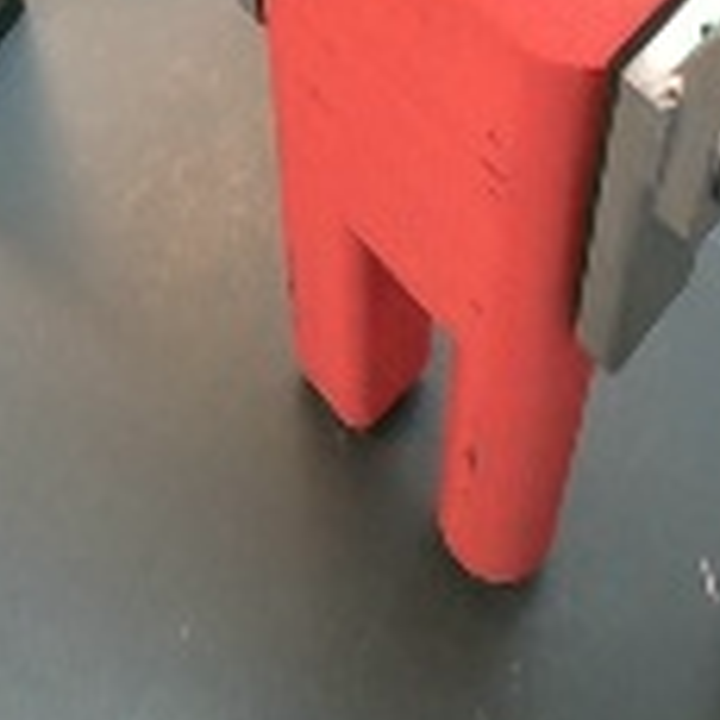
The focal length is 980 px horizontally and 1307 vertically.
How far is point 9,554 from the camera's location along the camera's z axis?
0.655 feet

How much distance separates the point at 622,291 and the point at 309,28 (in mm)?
57

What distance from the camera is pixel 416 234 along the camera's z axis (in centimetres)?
15.4

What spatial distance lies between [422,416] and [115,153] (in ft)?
0.301

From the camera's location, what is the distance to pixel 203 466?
0.208 m

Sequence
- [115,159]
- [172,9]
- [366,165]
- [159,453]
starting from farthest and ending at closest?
[172,9]
[115,159]
[159,453]
[366,165]

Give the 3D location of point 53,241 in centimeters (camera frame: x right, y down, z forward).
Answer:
(-7.1, -2.1, 23.0)

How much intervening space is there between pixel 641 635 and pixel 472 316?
7.4 centimetres

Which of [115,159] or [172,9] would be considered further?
[172,9]

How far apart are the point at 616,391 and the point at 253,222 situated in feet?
0.293

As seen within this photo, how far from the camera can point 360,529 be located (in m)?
0.203

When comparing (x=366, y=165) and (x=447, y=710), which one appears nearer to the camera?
(x=366, y=165)

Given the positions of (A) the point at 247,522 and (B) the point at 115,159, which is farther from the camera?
(B) the point at 115,159

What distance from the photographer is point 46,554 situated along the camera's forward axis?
0.656ft

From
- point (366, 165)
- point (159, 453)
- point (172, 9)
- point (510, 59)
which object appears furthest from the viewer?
point (172, 9)

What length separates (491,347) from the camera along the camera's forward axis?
153 mm

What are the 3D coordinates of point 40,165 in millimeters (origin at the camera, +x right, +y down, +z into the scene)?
(-77, -36, 239)

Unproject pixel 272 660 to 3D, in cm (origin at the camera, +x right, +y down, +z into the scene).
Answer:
(-1.7, 4.4, 19.2)

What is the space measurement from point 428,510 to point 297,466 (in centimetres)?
2.9

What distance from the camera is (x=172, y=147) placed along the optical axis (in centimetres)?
24.2

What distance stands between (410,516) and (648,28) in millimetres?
107

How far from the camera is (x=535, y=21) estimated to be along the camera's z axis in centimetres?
11.6

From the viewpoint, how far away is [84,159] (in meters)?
0.240
